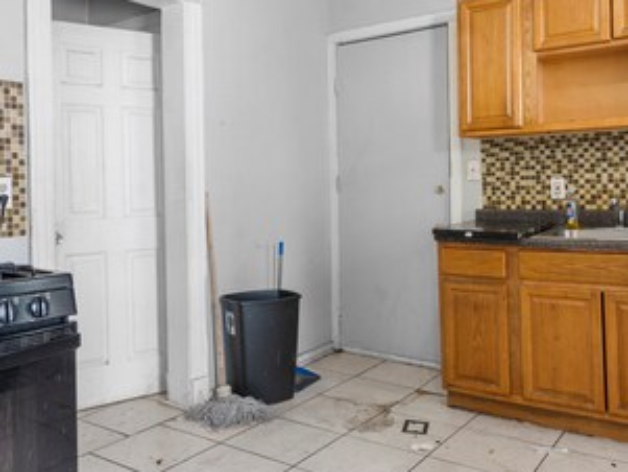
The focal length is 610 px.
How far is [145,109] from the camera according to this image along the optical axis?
3450 millimetres

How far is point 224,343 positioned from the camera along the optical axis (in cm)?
338

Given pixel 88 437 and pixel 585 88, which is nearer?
pixel 88 437

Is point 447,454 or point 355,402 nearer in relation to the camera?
point 447,454

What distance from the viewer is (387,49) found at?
13.4ft

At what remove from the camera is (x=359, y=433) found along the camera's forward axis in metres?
3.00

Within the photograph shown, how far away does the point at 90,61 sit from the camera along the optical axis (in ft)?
10.5

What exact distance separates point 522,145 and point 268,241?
1.62m

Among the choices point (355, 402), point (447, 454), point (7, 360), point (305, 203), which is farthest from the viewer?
point (305, 203)

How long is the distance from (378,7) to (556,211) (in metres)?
1.78

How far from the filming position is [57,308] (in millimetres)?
1667

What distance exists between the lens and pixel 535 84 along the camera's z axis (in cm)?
329

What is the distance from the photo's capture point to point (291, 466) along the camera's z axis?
8.66ft

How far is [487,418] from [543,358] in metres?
0.44

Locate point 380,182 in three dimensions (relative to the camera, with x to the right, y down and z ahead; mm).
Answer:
(446, -373, 4185)

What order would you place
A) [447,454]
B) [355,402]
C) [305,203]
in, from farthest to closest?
[305,203], [355,402], [447,454]

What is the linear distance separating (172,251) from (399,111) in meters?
1.79

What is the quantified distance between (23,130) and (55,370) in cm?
117

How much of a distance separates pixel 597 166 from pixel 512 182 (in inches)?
18.4

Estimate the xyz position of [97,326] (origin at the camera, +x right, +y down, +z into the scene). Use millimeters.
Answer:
(-1161, 476, 3235)

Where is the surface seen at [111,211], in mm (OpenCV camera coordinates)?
(-1124, -138, 3322)

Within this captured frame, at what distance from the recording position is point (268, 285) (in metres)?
3.83
